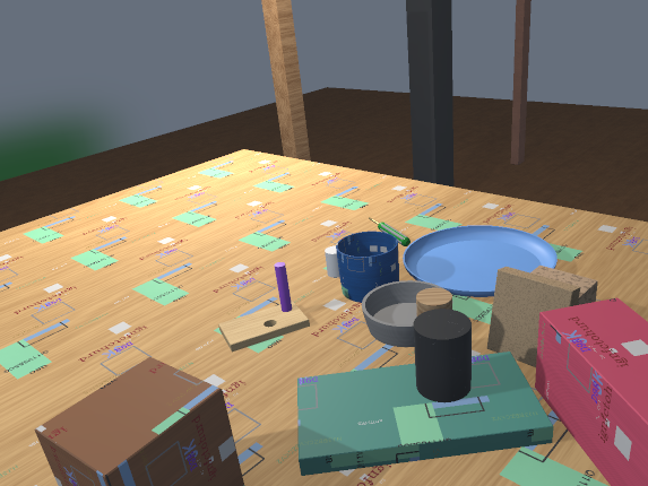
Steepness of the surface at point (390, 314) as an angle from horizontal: 0°
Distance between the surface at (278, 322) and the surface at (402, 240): 23 cm
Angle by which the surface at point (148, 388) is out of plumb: 90°
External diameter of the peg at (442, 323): 4 cm
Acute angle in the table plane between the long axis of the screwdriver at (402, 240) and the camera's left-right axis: 66°
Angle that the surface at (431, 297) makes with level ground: 0°
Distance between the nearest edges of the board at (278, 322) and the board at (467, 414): 10 cm
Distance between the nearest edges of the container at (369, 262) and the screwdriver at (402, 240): 8 cm
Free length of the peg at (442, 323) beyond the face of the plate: 6 cm
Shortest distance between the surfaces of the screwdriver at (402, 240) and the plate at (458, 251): 2 cm
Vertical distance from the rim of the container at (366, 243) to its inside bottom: 5 cm
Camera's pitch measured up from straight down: 66°
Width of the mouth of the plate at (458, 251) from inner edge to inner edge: 17 cm
